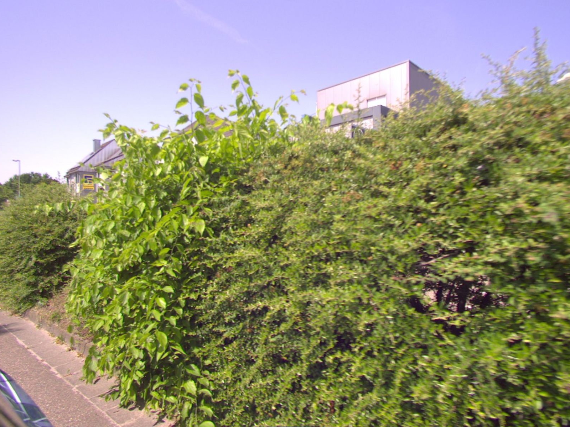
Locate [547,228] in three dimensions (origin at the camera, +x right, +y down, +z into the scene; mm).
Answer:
(905, 51, 1203)

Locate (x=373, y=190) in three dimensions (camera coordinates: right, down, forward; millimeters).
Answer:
(426, -106, 1696)

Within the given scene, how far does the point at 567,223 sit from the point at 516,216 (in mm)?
146

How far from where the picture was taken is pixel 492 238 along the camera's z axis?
4.35 feet

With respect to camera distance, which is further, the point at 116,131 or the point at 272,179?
the point at 272,179

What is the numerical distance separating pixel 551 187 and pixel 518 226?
6.4 inches

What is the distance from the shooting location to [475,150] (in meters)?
1.42

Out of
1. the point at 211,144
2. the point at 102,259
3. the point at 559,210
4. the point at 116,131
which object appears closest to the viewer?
the point at 559,210

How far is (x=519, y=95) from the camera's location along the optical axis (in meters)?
1.50

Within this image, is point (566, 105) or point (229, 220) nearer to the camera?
point (566, 105)

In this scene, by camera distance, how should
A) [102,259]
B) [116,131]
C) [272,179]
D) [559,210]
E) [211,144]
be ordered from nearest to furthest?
[559,210], [116,131], [272,179], [102,259], [211,144]

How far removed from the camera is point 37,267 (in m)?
5.80

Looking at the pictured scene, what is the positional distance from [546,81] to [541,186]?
2.56 feet

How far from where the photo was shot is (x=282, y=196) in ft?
8.46

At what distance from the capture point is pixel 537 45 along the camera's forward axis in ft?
5.37

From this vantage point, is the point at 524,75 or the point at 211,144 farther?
the point at 211,144

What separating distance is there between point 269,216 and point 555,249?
1495 mm

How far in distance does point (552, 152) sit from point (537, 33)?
501 mm

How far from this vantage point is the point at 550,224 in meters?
1.18

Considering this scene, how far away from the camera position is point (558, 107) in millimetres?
1339

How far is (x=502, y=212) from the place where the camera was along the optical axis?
4.33ft

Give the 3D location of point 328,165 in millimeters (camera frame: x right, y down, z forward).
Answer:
(295, -313, 2369)

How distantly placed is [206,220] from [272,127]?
1019 mm
